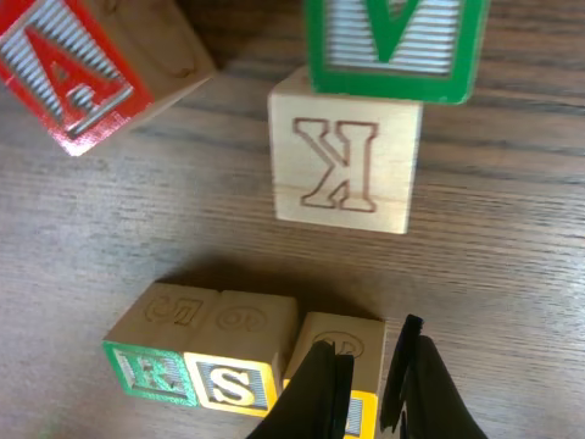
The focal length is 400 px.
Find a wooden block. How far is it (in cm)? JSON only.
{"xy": [345, 138], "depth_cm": 8.1}
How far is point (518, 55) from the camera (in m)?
0.10
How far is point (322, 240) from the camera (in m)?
0.13
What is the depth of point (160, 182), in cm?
13.4
